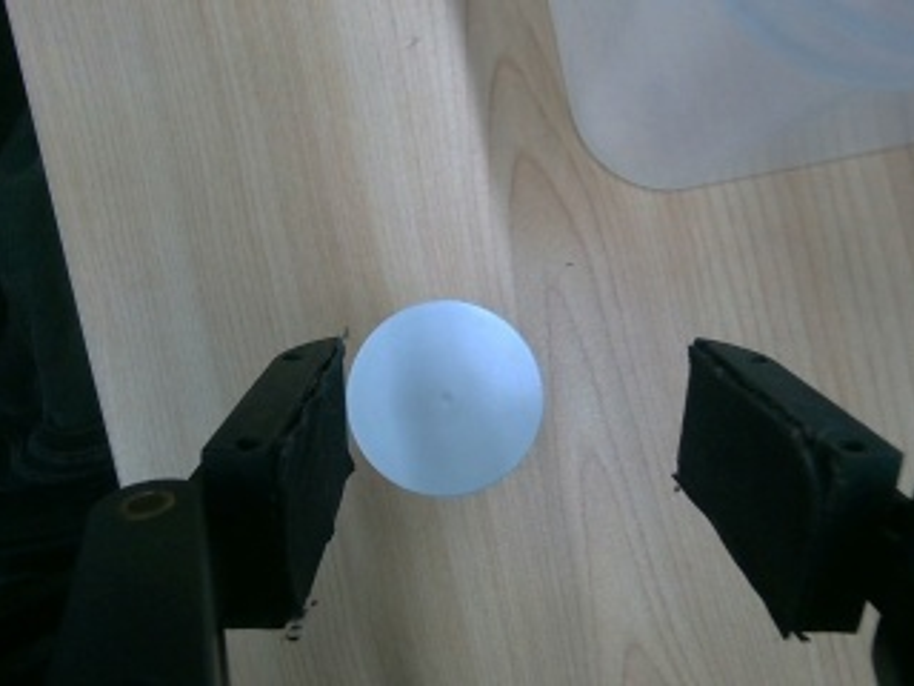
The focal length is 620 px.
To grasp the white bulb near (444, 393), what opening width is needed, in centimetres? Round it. It's about 4 cm across.
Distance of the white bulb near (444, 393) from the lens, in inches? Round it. Looks like 5 in.
